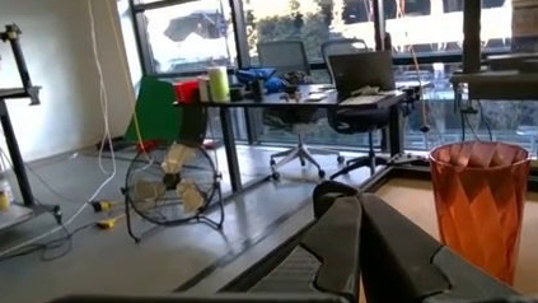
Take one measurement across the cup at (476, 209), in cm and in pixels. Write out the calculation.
True size ≈ 8.1 cm
Edge pixels: (435, 205), (522, 215)
Size in the image = √((522 - 435)² + (215 - 205)²) = 88 px
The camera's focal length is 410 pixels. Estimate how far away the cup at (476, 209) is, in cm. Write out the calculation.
Distance from the camera = focal length × true size / size in the image = 410 × 8.1 / 88 = 37.7 cm
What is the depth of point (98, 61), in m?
5.18
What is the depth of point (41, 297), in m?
2.44
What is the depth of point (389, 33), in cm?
365.7
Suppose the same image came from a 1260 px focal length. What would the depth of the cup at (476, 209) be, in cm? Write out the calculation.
Distance from the camera = focal length × true size / size in the image = 1260 × 8.1 / 88 = 116.0 cm
